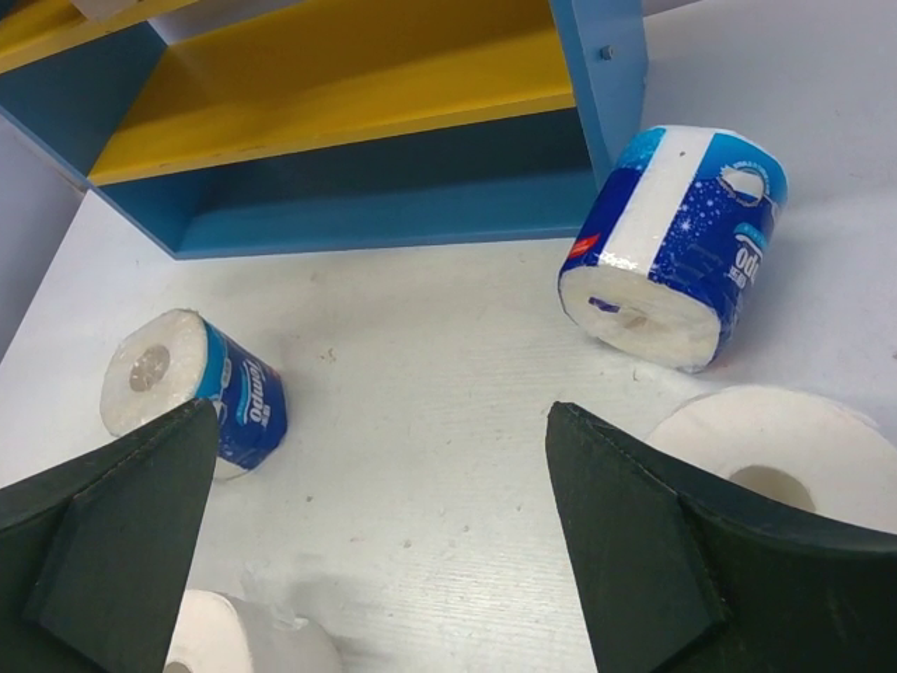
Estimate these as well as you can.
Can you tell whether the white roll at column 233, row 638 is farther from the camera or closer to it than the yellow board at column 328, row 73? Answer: Closer
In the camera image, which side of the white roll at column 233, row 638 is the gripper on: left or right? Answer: Right
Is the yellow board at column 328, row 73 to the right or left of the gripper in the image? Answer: Left
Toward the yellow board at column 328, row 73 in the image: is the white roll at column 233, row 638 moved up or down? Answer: Up
